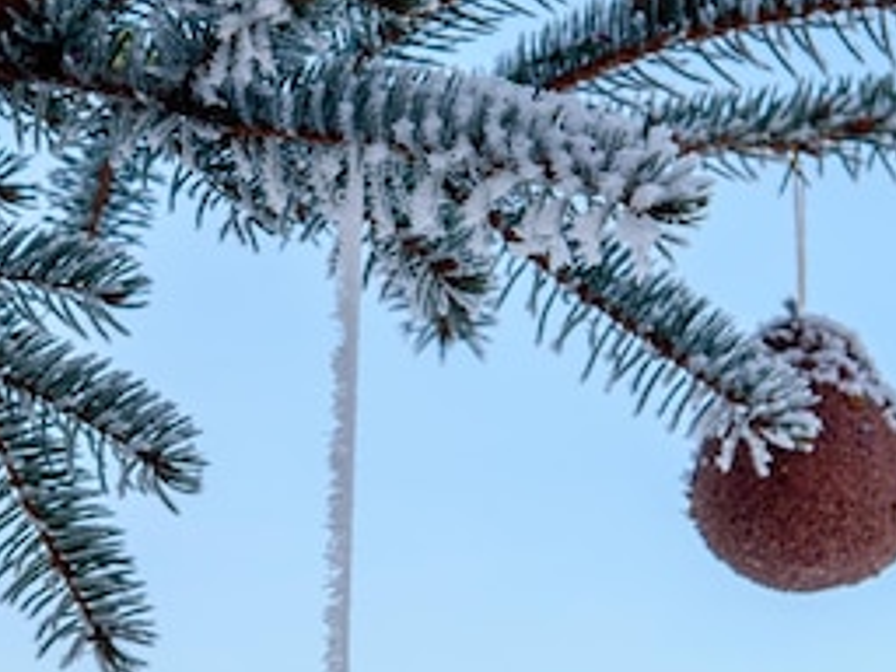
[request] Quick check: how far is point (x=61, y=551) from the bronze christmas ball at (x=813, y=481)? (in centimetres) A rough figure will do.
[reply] Just about 19 cm.
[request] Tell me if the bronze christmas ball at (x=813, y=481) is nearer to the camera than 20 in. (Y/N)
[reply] N
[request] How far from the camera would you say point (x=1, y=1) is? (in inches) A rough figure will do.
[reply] It's roughly 31 in from the lens.
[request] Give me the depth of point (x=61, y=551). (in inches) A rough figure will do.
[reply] The depth is 33 in.
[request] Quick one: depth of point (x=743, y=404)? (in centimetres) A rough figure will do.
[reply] About 80 cm.
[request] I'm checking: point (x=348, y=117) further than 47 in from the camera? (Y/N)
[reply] N
